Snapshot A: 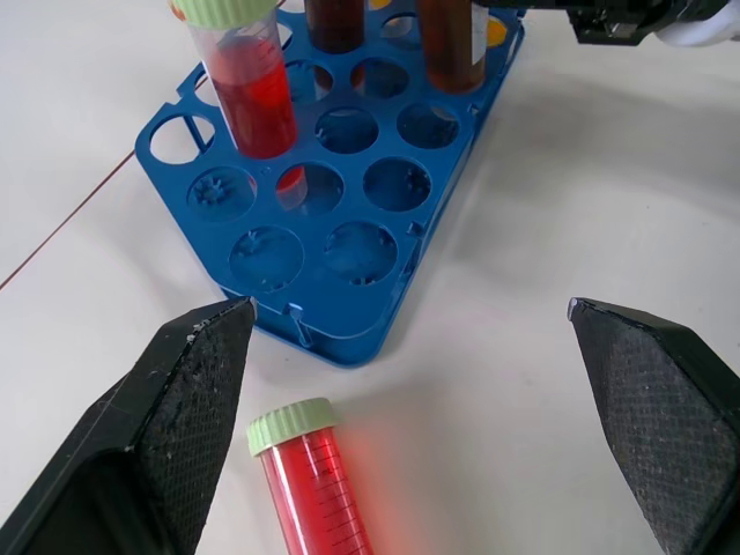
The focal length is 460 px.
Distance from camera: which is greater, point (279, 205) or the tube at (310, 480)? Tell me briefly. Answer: Point (279, 205), I'd say.
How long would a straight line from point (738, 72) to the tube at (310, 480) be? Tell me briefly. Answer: approx 32.4cm
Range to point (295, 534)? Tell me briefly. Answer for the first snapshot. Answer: Around 14.9cm.
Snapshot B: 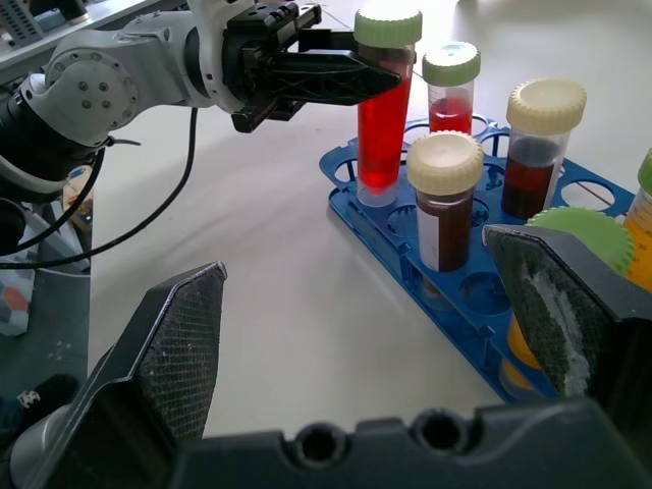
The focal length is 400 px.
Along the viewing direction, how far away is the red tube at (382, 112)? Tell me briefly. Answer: 22.9cm from the camera.
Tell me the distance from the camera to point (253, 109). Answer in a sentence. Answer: It's 22.2cm away.
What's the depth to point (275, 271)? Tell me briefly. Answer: About 30.1cm from the camera.
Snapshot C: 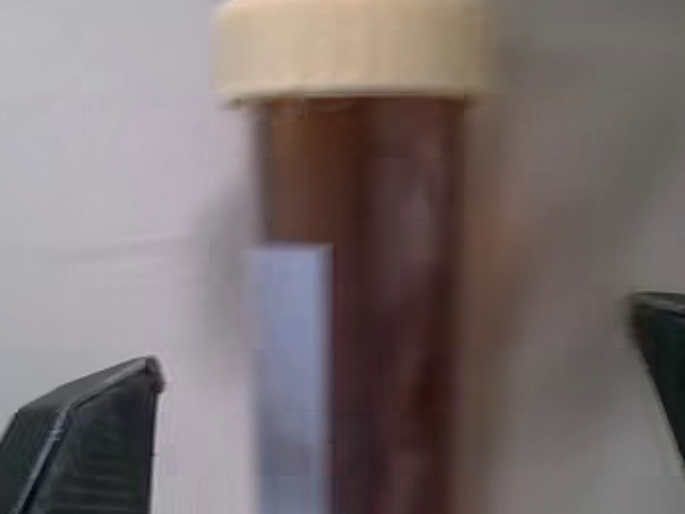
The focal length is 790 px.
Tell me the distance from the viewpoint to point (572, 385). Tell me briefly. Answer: 10.3cm from the camera.
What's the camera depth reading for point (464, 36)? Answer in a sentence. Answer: It's 9.0cm away.
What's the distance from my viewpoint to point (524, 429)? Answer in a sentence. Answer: The depth is 10.3cm.
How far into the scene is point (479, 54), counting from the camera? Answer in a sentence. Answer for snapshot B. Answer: Its depth is about 22.6cm.
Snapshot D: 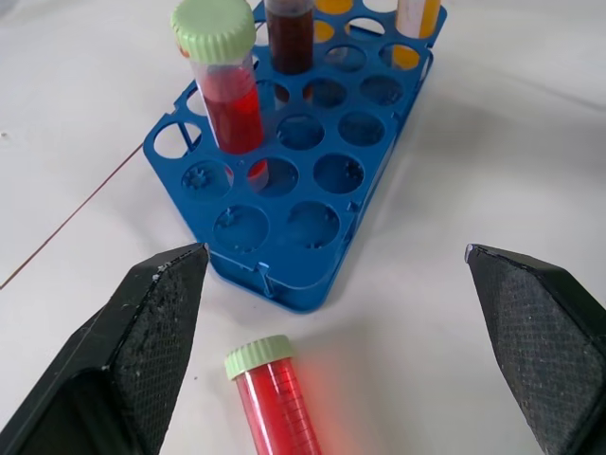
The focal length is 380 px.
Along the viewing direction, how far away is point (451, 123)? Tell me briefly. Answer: Around 27.0cm.
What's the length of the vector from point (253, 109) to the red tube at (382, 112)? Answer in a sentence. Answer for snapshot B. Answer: That's roughly 7.3cm.
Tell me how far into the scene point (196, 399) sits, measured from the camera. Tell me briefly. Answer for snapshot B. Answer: 7.7cm, roughly.
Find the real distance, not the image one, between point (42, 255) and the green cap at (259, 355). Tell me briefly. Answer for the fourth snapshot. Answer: Approximately 15.5cm.
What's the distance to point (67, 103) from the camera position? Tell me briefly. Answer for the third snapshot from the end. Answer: Approximately 24.3cm.
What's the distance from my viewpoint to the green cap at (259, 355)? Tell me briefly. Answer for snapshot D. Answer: Looks like 17.0cm.
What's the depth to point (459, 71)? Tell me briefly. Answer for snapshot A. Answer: Looks like 19.5cm.
